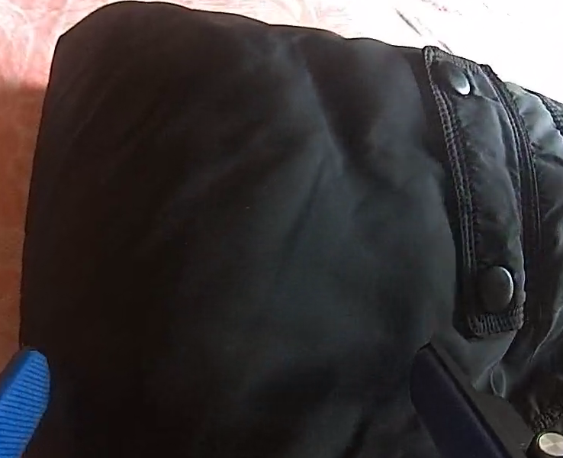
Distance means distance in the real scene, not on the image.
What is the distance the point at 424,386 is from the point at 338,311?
31mm

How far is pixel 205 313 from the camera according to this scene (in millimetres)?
111

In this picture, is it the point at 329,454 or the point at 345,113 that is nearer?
the point at 329,454

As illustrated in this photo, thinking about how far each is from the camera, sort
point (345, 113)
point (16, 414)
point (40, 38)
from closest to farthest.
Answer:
point (16, 414)
point (345, 113)
point (40, 38)

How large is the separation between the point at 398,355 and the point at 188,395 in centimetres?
5.9

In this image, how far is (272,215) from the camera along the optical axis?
122 mm

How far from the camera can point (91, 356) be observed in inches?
4.42

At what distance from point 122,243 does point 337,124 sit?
0.251ft

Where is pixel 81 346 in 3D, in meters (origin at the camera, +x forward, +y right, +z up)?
(0.114, -0.053, -0.032)

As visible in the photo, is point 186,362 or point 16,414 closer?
point 16,414

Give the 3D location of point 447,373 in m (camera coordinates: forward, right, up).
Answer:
(0.100, 0.039, -0.033)

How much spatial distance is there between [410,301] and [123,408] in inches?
3.32

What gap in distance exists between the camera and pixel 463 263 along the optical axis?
141 mm

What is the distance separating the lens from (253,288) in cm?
11.5

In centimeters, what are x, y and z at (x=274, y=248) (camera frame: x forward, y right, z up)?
(12.0, -0.2, -0.5)

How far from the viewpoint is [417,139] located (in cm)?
15.5

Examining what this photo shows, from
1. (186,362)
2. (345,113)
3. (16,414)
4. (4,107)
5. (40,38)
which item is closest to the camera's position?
(16,414)

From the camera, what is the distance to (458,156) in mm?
155

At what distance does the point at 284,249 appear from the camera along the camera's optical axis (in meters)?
0.121

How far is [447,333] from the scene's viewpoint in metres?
0.135

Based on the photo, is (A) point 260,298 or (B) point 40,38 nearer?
(A) point 260,298

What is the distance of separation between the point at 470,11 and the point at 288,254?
20.02 inches

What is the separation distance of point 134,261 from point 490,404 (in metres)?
0.093
